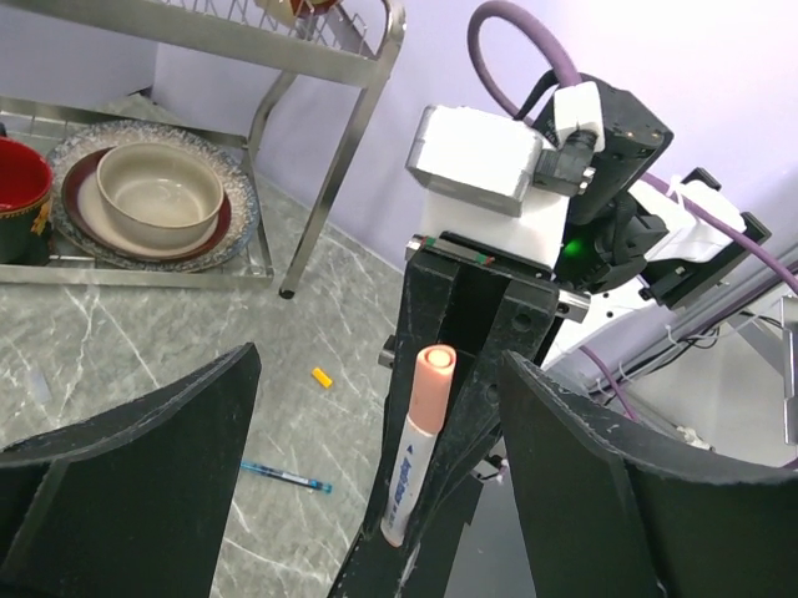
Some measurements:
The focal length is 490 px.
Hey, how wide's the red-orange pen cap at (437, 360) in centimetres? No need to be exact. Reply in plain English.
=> 1 centimeter, roughly.
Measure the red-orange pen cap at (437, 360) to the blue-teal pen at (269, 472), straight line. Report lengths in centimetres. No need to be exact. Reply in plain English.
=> I'd say 46 centimeters.
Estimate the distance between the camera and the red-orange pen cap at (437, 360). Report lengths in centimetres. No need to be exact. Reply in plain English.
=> Somewhere near 15 centimeters.
